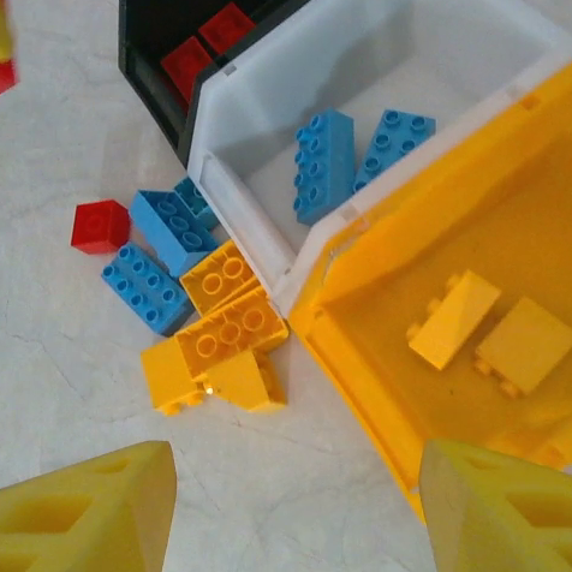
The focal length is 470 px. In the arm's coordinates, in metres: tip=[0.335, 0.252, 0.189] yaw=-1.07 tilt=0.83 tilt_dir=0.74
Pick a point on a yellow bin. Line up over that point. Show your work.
Yellow bin: pixel (385, 447)
Going straight down, the gripper lands at: (380, 457)
Error right in the picture ~ 0.005 m
Error up in the picture ~ 0.005 m
Picture right, in the arm's axes = (cos(yaw), sin(yaw)) = (cos(-1.07), sin(-1.07)) = (0.480, -0.877)
Picture up, in the arm's axes = (-sin(yaw), cos(yaw)) = (0.877, 0.480)
Move = error right * picture right + error up * picture up = 0.005 * (0.480, -0.877) + 0.005 * (0.877, 0.480) = (0.007, -0.002) m
Goal = tip + move = (0.335, 0.252) + (0.007, -0.002) = (0.342, 0.250) m
Distance to move = sqrt(0.007**2 + (-0.002)**2) = 0.007 m
Lined up before the move (within 0.02 m)? 0.007 < 0.02, so yes
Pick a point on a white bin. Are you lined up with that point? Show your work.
White bin: pixel (252, 219)
Going straight down, the gripper lands at: (380, 457)
Error right in the picture ~ -0.057 m
Error up in the picture ~ 0.127 m
Picture right, in the arm's axes = (cos(yaw), sin(yaw)) = (cos(-1.07), sin(-1.07)) = (0.480, -0.877)
Picture up, in the arm's axes = (-sin(yaw), cos(yaw)) = (0.877, 0.480)
Move = error right * picture right + error up * picture up = -0.057 * (0.480, -0.877) + 0.127 * (0.877, 0.480) = (0.084, 0.111) m
Goal = tip + move = (0.335, 0.252) + (0.084, 0.111) = (0.419, 0.363) m
Distance to move = sqrt(0.084**2 + 0.111**2) = 0.139 m
Lined up (within 0.02 m)? 0.139 >= 0.02, so no
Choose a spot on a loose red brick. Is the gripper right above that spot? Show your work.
Loose red brick: pixel (99, 225)
Going straight down, the gripper lands at: (380, 457)
Error right in the picture ~ -0.178 m
Error up in the picture ~ 0.153 m
Picture right, in the arm's axes = (cos(yaw), sin(yaw)) = (cos(-1.07), sin(-1.07)) = (0.480, -0.877)
Picture up, in the arm's axes = (-sin(yaw), cos(yaw)) = (0.877, 0.480)
Move = error right * picture right + error up * picture up = -0.178 * (0.480, -0.877) + 0.153 * (0.877, 0.480) = (0.049, 0.230) m
Goal = tip + move = (0.335, 0.252) + (0.049, 0.230) = (0.384, 0.482) m
Distance to move = sqrt(0.049**2 + 0.230**2) = 0.235 m
Lined up (within 0.02 m)? 0.235 >= 0.02, so no
